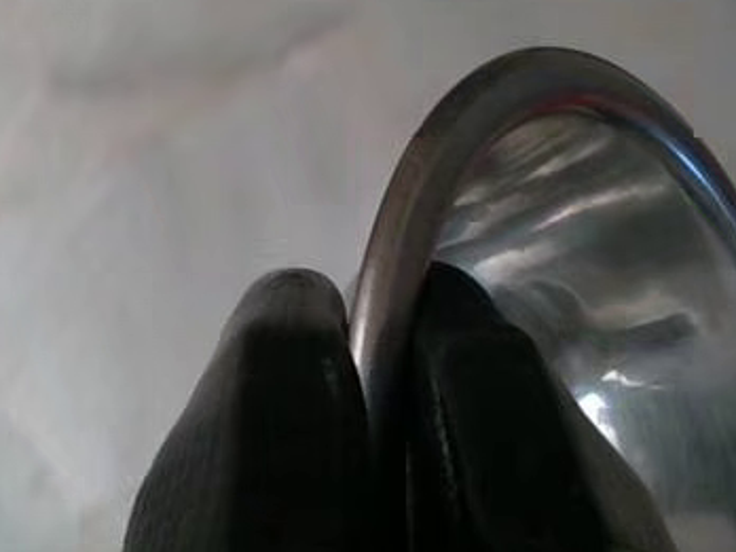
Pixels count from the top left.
The point at (163, 191) sits 67.5 cm from the camera.
Measured point to point, the point at (117, 189) and the point at (163, 191) are 3.7 cm apart.
Measured from the camera, the point at (546, 265) is 16.2 cm away.
As far as I can tell, the point at (60, 96) is 67.0 cm from the camera.
